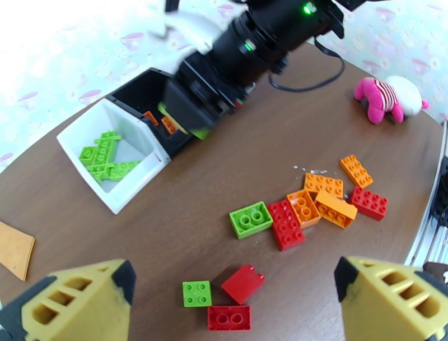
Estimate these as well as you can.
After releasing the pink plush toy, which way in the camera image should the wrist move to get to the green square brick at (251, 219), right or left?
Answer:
left
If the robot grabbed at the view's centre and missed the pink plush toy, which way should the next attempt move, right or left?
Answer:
right
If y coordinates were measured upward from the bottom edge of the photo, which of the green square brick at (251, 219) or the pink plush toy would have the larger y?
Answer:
the pink plush toy
